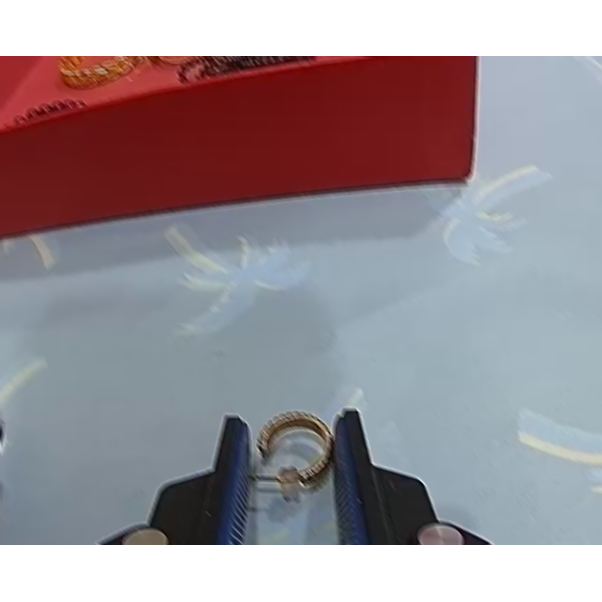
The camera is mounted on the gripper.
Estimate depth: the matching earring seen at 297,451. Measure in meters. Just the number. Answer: 0.135
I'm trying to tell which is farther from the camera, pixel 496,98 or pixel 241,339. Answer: pixel 496,98
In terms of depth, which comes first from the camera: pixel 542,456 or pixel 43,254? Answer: pixel 542,456
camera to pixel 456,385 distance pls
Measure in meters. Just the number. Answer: 0.138
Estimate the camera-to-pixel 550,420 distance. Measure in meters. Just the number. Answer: 0.127
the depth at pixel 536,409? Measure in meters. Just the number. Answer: 0.130
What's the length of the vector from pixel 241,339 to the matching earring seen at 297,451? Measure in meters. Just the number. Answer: 0.038
